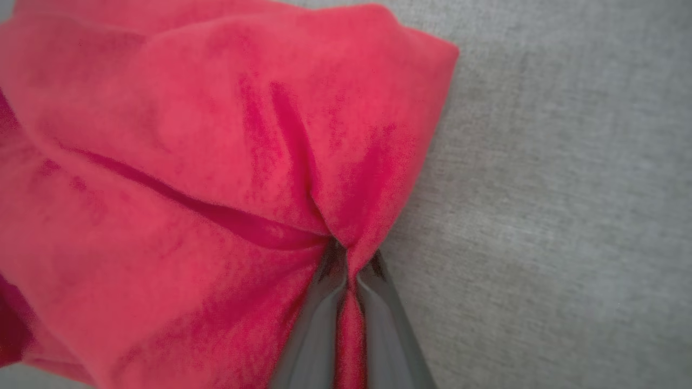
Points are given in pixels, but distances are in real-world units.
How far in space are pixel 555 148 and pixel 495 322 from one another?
0.202ft

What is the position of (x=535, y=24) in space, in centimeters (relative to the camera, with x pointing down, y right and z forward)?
(-5.9, 6.7, 9.0)

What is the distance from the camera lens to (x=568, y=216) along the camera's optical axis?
8.4 cm

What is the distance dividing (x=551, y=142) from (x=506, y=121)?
0.62 inches

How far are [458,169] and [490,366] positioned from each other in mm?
68

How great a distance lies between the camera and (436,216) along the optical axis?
94mm

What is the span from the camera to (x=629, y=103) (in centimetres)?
8.0

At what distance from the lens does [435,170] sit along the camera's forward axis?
95 millimetres

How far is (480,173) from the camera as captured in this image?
0.302ft

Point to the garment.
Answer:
(189,135)

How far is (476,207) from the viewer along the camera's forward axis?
0.302ft

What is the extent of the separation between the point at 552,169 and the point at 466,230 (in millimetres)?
34

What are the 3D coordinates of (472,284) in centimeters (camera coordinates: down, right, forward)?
(3.2, 4.4, 9.1)

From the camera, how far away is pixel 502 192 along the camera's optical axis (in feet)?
0.296

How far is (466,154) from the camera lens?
9.3cm
